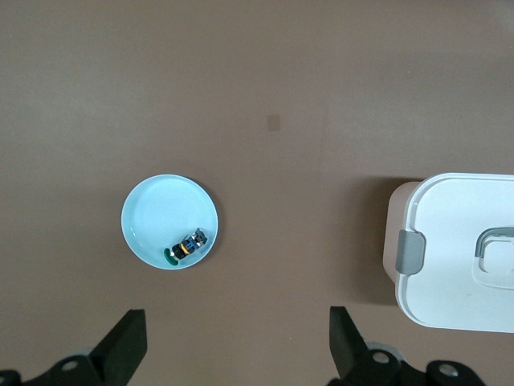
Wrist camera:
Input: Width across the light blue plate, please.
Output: roughly 187 millimeters
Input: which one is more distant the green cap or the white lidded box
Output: the green cap
